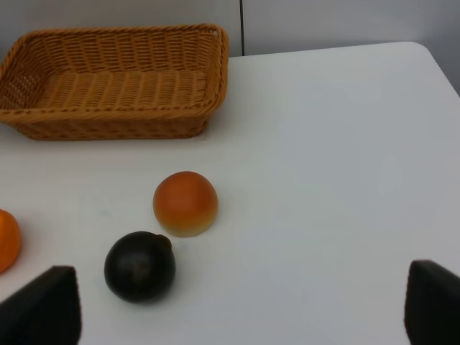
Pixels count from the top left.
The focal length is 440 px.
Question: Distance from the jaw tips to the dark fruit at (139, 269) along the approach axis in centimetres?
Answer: 21.3 centimetres

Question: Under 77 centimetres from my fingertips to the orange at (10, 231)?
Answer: yes

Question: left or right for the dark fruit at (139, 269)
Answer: left

